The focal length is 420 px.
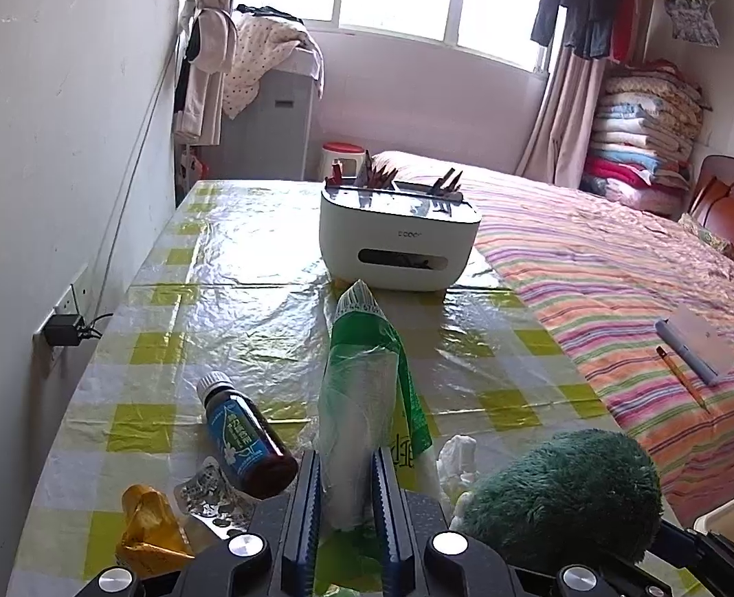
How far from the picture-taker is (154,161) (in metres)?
1.22

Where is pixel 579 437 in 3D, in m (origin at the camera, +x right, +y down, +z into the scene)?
(0.100, 0.061, 0.172)

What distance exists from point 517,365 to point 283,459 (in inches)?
12.15

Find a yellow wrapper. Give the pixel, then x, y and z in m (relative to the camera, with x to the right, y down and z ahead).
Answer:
(149, 530), at (-0.121, 0.125, 0.186)

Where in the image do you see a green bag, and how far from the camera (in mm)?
(365,406), 115 mm

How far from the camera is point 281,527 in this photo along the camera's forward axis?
7.9 centimetres

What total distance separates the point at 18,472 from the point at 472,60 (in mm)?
3053

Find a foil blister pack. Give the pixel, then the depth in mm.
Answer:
[211, 503], 250 mm

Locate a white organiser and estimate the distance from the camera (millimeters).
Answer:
(400,241), 505 millimeters

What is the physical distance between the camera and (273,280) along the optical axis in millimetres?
548

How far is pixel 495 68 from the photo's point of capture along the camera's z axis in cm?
254.1

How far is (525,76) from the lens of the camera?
258.0cm

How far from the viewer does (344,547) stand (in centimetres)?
10.6

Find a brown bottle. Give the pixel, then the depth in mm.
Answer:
(245, 444), 260 mm

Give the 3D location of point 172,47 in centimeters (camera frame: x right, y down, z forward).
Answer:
(-66.1, -92.8, 120.3)

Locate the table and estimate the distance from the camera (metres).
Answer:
(266, 324), 0.458 metres

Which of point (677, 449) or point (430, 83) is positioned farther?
point (430, 83)

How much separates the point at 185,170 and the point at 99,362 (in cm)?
166.2

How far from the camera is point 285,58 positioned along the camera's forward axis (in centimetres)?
178.0

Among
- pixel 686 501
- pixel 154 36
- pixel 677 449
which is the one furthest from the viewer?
pixel 154 36

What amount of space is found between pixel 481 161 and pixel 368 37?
3.816ft

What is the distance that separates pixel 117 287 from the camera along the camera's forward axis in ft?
3.10

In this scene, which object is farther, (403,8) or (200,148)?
(403,8)
